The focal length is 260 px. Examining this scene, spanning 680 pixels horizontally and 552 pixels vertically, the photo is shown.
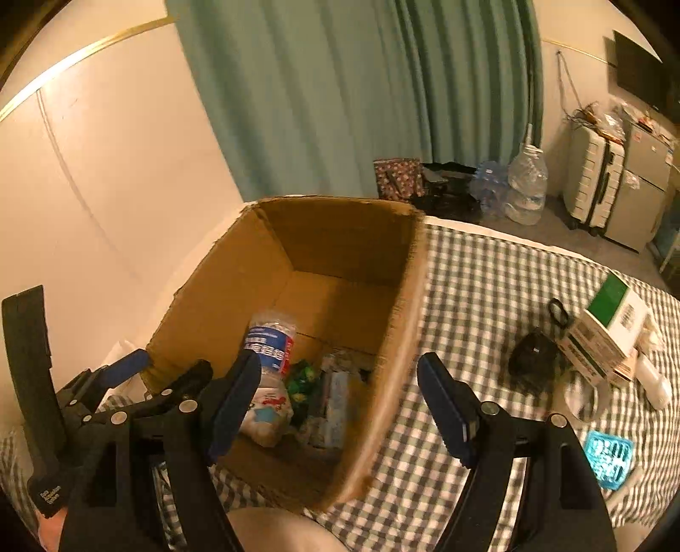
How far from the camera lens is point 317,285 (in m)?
0.394

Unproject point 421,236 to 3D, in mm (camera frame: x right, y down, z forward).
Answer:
(72, -43, 223)

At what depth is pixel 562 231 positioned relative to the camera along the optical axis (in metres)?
1.111

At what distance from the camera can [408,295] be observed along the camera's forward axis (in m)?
0.192

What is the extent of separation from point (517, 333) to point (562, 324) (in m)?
0.075

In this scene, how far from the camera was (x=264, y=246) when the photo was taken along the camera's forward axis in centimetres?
35.1

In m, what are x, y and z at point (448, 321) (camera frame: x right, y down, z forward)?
(0.138, 0.047, 0.314)

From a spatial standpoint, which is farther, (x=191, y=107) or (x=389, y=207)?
(x=191, y=107)

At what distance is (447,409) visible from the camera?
81 millimetres

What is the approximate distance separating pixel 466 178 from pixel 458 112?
0.499 m

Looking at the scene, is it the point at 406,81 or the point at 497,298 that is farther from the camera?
the point at 406,81

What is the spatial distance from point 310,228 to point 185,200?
1.124ft

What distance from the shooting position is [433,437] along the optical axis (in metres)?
0.230

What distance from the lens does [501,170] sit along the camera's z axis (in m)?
1.241

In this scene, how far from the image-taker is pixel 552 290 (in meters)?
0.289

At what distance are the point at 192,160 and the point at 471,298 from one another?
0.583 m

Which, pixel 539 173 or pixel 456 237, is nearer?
pixel 456 237
